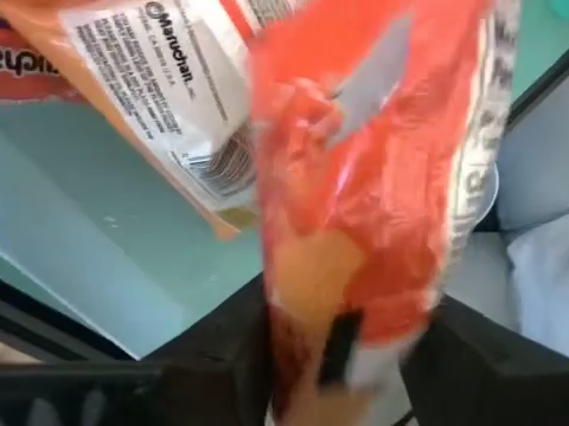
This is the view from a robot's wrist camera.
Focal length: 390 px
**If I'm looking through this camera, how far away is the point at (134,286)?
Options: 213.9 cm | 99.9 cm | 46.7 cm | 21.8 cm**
21.8 cm

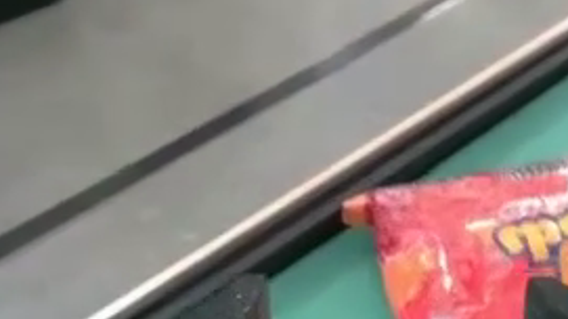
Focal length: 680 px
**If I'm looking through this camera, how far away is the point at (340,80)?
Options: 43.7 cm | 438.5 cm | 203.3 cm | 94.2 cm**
203.3 cm

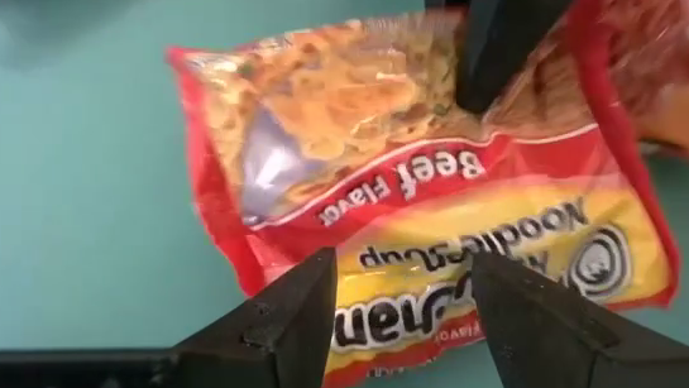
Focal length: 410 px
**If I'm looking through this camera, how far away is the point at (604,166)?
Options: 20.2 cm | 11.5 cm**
11.5 cm

